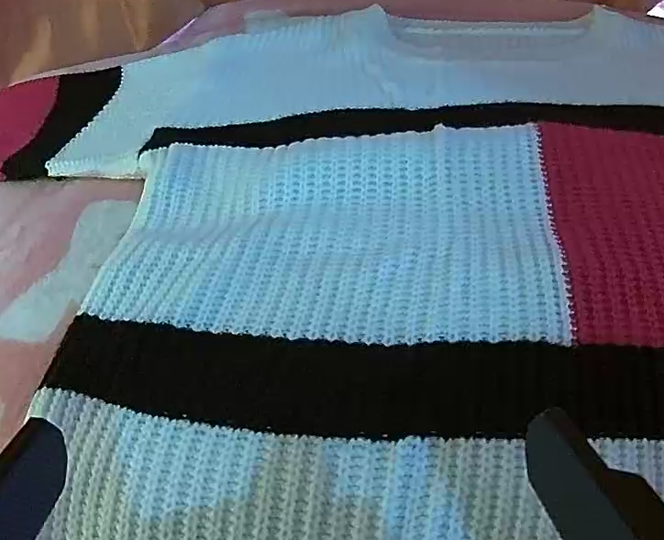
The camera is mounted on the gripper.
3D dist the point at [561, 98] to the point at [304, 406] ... 26.8cm
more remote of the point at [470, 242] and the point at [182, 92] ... the point at [182, 92]
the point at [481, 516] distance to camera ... 17.4cm
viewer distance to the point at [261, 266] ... 26.6cm
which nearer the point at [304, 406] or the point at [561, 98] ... the point at [304, 406]
